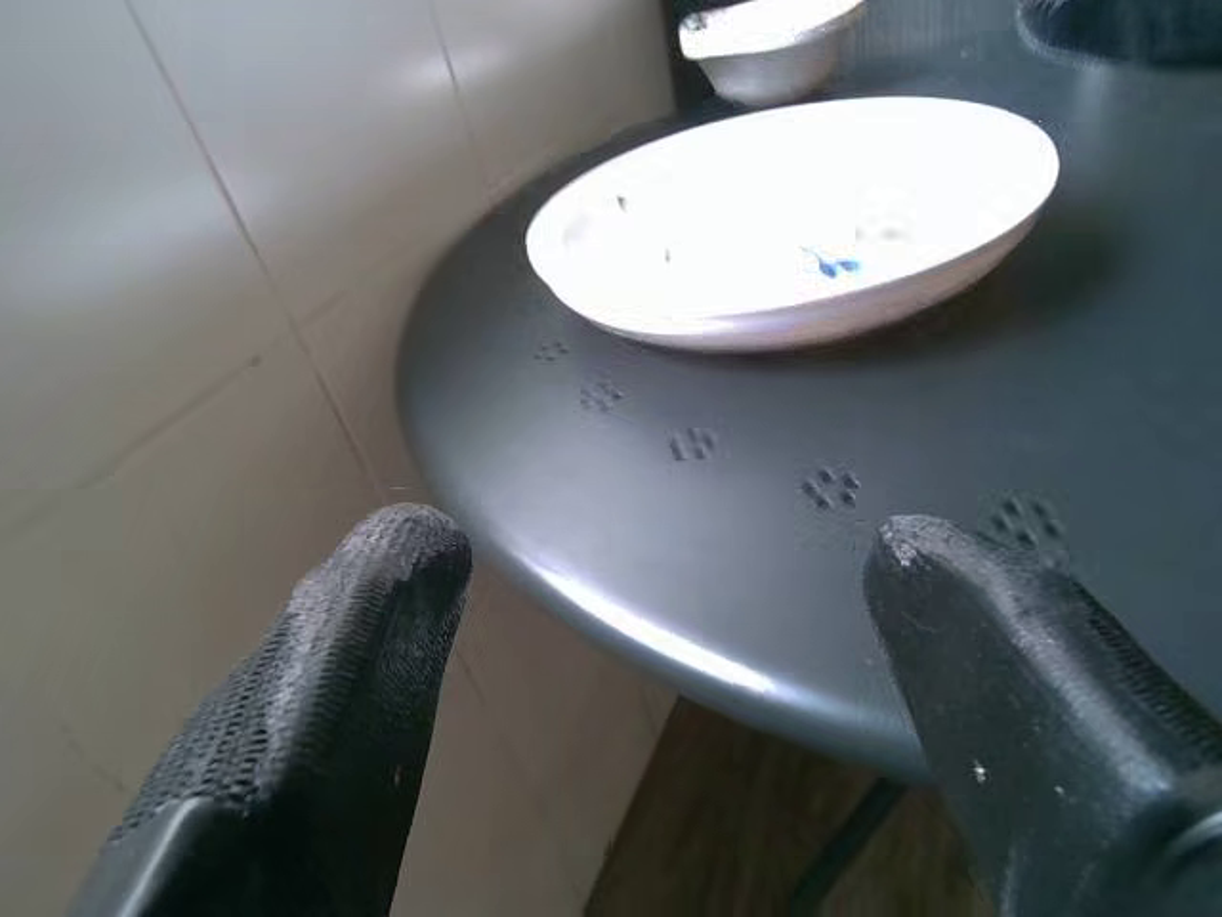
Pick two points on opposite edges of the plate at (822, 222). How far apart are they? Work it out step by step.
Real span ≈ 21.0 cm
Opposite edges: (533, 270), (1057, 183)
Span in pixels = √((1057 - 533)² + (270 - 183)²) = 531 px
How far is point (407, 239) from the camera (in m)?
0.493
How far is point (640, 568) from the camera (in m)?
0.243
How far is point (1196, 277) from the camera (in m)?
0.284
